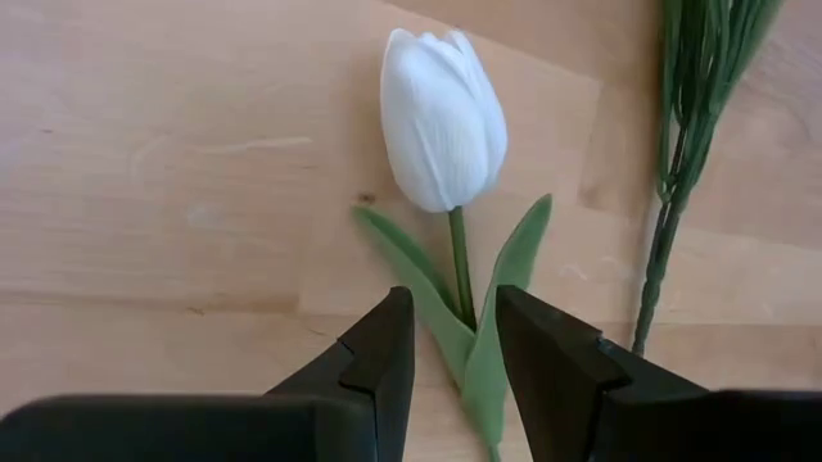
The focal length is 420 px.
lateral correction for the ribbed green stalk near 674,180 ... 10.1 cm right
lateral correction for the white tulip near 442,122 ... 0.3 cm left
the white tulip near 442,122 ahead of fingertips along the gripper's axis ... 1.9 cm
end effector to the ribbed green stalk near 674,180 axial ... 7.7 cm
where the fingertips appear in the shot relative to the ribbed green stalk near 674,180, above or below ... below
